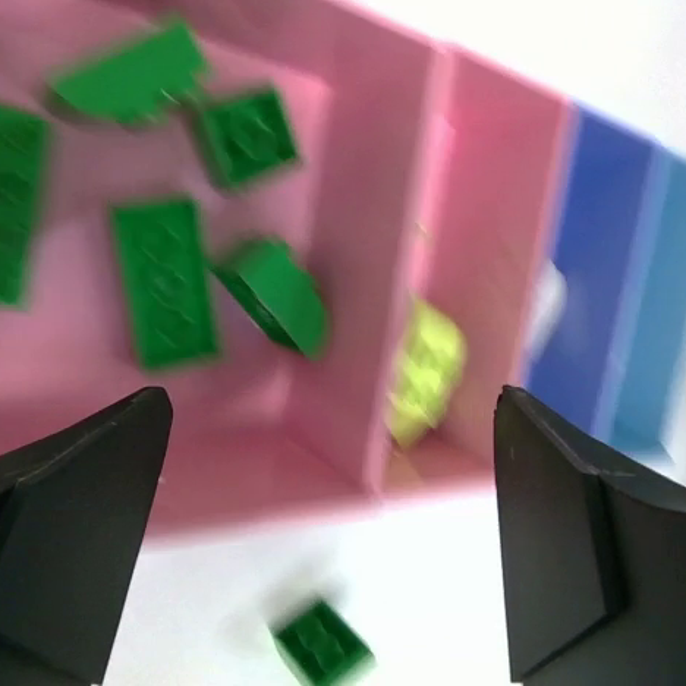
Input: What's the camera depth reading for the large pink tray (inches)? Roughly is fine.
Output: 8
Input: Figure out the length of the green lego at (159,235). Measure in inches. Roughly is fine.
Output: 2
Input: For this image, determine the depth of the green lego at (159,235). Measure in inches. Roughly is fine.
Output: 8
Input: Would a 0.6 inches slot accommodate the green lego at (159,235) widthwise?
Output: no
